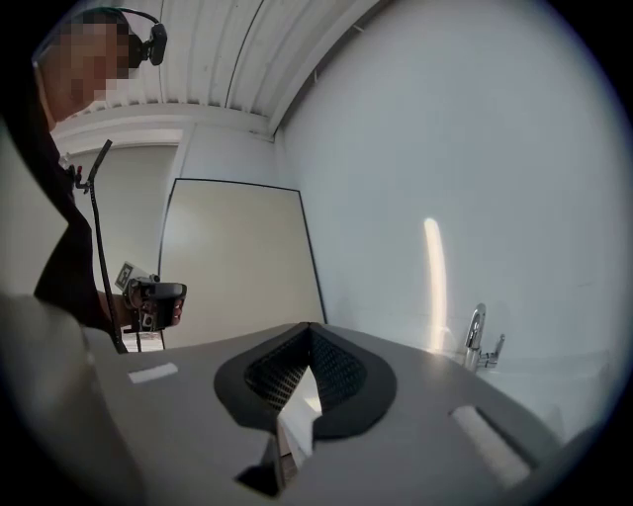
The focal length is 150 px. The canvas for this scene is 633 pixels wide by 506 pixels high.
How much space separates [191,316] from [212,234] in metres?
0.455

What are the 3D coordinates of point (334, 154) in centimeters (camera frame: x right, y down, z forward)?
(13.3, -57.7, 83.1)

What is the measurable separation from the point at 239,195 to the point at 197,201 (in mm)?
279

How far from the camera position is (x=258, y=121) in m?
1.408

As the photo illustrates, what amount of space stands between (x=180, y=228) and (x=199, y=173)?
0.824 metres

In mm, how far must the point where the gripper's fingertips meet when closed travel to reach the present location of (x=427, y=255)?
544

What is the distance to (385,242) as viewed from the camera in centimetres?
60.4

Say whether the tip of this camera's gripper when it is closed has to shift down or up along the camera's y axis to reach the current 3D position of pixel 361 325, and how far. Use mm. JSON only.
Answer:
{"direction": "down", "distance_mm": 364}

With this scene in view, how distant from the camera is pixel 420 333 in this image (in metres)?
0.458

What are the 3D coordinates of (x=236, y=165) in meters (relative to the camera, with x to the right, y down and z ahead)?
(-0.785, -0.842, 1.316)

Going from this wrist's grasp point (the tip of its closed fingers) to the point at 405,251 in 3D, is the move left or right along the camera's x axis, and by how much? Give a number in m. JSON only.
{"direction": "right", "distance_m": 0.367}

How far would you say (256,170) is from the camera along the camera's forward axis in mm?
1407

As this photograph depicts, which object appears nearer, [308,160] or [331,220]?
[331,220]

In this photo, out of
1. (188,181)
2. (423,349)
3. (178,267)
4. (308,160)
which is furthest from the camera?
(308,160)

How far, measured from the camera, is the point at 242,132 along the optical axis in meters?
1.418

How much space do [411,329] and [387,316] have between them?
0.123 metres

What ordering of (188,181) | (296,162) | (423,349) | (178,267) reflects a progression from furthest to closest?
(296,162), (188,181), (178,267), (423,349)

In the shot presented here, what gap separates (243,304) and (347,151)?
1013mm

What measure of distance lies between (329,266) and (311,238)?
0.263 meters

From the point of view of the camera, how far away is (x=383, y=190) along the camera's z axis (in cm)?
59.3

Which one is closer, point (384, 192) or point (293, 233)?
point (384, 192)

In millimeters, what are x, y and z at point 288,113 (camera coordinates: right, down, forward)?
(-299, -1605, 1402)

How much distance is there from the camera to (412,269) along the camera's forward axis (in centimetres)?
50.3

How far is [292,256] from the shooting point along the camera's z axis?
3.100 feet

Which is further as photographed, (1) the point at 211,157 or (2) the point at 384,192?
(1) the point at 211,157

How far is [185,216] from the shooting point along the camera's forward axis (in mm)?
706

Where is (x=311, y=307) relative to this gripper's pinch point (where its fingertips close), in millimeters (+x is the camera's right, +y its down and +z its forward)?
(-8, 322, 772)
